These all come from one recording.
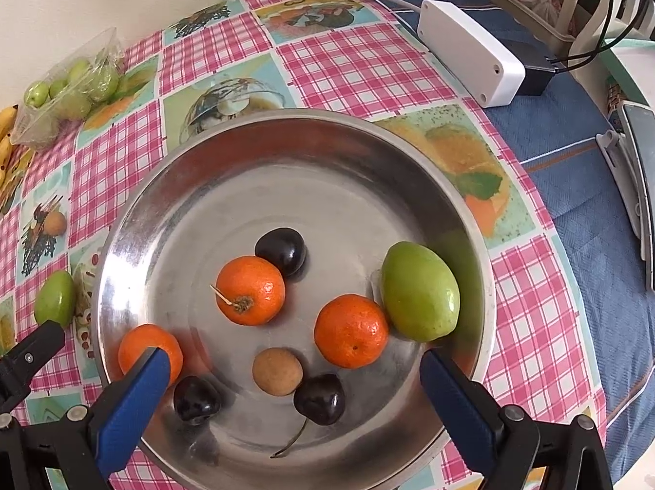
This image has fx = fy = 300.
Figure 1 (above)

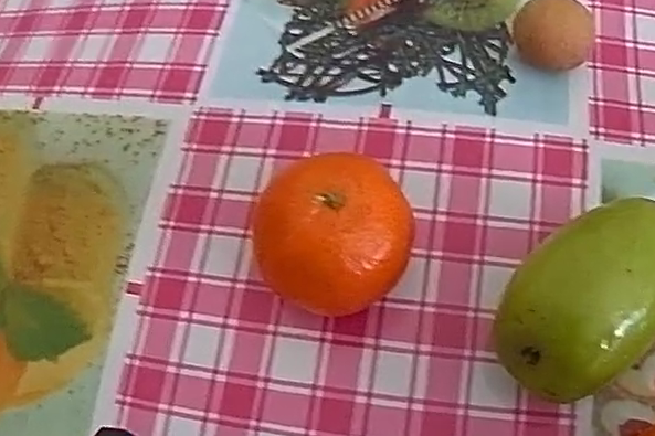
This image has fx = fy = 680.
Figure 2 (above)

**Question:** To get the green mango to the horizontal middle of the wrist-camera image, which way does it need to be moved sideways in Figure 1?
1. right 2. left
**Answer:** 1

